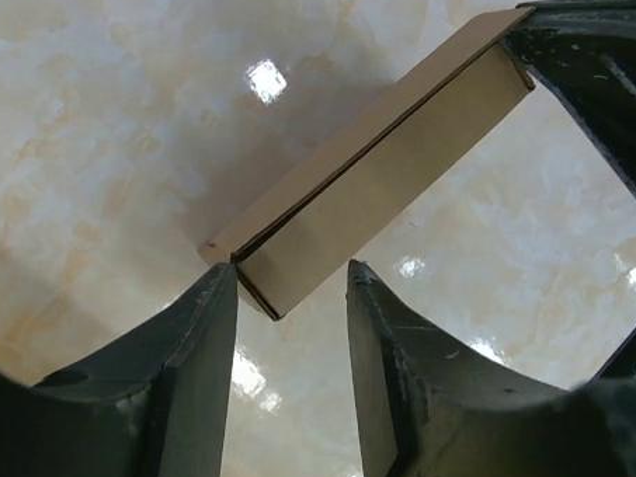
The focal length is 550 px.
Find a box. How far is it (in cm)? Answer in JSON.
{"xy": [361, 177], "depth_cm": 18.3}
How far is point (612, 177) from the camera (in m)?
0.327
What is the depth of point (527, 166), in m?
0.307
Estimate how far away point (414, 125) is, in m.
0.188
